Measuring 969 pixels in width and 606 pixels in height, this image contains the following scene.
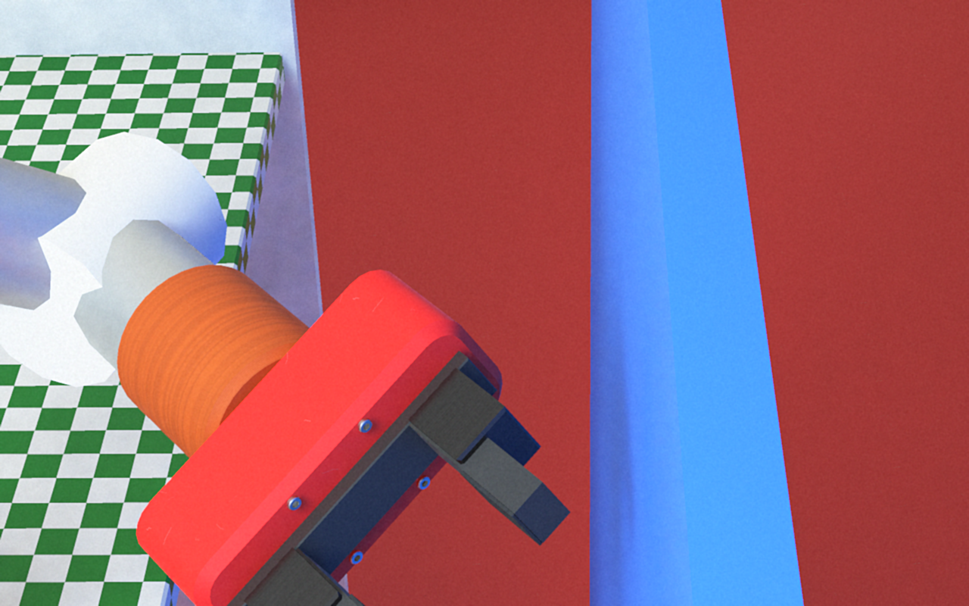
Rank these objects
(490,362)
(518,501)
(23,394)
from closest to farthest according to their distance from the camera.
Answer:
(518,501)
(490,362)
(23,394)

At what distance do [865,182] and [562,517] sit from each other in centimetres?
217.5

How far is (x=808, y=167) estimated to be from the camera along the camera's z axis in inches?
110.16

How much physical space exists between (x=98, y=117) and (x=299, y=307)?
0.292 metres

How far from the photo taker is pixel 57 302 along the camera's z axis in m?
0.779

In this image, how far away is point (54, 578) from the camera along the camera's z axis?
1.144 m

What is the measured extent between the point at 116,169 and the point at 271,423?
164mm

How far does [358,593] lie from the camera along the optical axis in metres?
2.160

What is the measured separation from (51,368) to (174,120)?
754 millimetres

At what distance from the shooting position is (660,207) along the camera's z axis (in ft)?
1.610

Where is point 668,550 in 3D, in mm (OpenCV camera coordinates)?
(41, 56, 465)

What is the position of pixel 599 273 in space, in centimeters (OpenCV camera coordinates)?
(7.4, -1.9, 133.8)

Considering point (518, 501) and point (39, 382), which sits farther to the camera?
point (39, 382)

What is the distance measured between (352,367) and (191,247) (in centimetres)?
12.8

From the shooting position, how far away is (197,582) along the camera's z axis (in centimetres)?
66.6

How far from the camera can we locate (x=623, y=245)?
795mm

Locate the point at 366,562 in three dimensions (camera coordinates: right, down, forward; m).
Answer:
(-0.125, 0.276, 2.198)

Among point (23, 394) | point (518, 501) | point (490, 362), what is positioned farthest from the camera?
point (23, 394)

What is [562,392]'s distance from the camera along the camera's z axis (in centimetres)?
242.0

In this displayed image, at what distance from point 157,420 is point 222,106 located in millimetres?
842

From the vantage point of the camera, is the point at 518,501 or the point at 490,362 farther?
the point at 490,362

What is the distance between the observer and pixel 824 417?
2.371m
